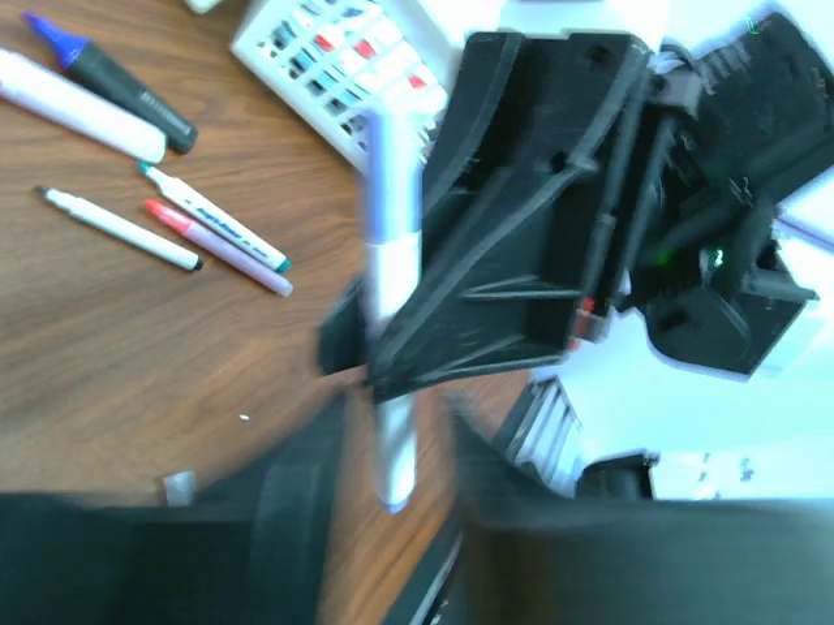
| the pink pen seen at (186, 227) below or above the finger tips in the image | above |
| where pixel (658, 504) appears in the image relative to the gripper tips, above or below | below |
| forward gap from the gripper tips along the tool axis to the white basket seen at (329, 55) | 33 centimeters |
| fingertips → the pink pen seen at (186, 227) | 22 centimeters |
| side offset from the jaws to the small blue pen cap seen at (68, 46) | left: 19 centimeters |
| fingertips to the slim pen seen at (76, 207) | 22 centimeters |
